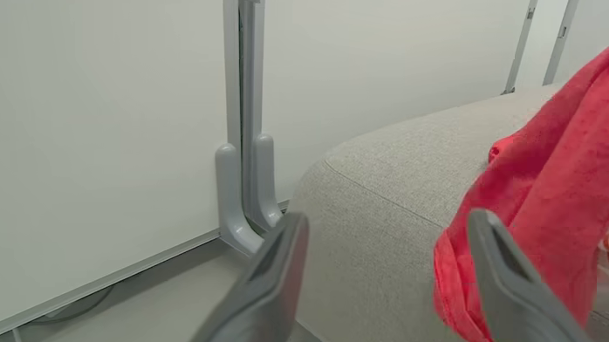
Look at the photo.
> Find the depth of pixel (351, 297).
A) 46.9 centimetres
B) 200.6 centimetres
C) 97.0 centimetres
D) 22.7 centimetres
A)
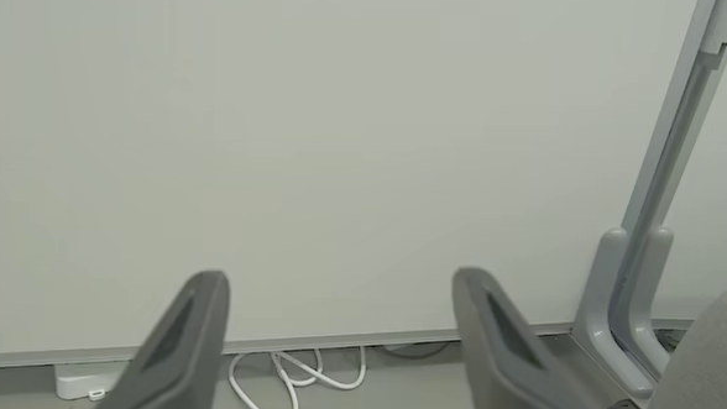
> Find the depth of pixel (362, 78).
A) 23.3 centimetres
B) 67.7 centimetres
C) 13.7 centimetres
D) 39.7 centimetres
B)
